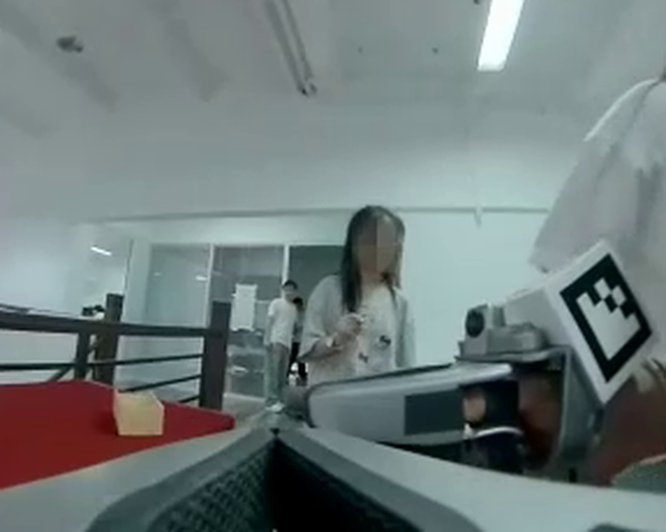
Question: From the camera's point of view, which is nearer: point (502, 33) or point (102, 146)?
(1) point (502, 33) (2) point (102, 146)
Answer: 1

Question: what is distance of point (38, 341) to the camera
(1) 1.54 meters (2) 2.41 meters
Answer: 2

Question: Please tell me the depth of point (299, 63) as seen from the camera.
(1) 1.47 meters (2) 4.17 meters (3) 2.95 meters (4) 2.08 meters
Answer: 3

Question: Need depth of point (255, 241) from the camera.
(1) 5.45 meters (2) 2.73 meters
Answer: 1

